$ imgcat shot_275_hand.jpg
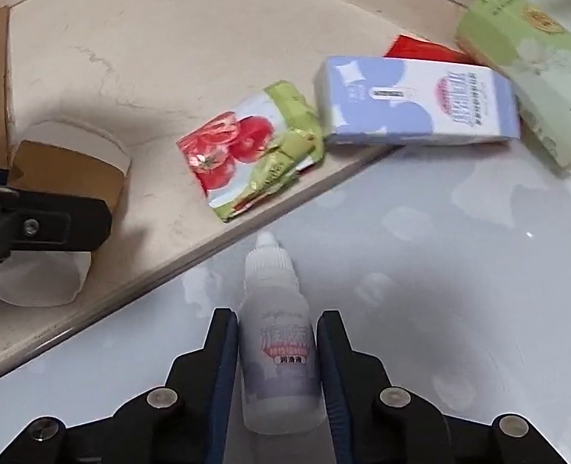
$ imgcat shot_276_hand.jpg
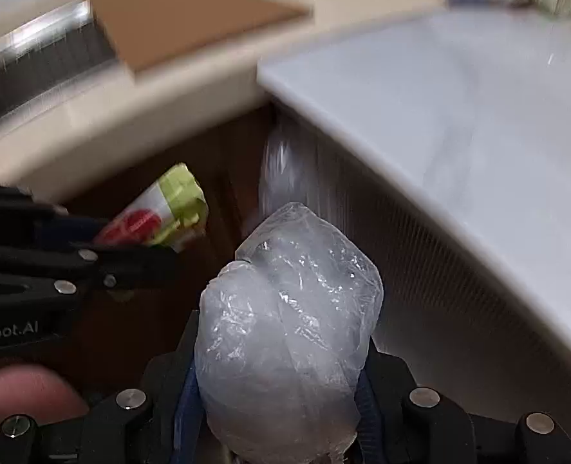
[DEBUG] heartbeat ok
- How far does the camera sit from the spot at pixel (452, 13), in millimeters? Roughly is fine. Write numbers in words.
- three hundred twenty-eight millimetres
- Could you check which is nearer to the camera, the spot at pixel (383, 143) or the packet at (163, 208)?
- the packet at (163, 208)
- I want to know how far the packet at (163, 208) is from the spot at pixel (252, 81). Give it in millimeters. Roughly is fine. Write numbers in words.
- one hundred fifty-nine millimetres
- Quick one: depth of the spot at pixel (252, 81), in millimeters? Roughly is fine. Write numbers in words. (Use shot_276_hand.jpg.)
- two hundred eighty-nine millimetres
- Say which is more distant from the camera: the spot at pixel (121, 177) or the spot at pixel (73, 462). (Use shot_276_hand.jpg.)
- the spot at pixel (121, 177)
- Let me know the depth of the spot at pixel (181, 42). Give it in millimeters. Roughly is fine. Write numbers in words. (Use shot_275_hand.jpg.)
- two hundred sixty-seven millimetres
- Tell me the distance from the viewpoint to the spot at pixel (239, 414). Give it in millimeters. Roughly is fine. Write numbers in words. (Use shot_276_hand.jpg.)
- ninety-one millimetres
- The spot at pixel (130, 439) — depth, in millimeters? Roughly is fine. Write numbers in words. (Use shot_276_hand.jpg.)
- sixty-seven millimetres
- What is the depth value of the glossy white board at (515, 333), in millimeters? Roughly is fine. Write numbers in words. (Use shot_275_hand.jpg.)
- one hundred thirty-eight millimetres
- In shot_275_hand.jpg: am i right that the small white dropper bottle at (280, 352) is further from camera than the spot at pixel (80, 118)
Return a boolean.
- false
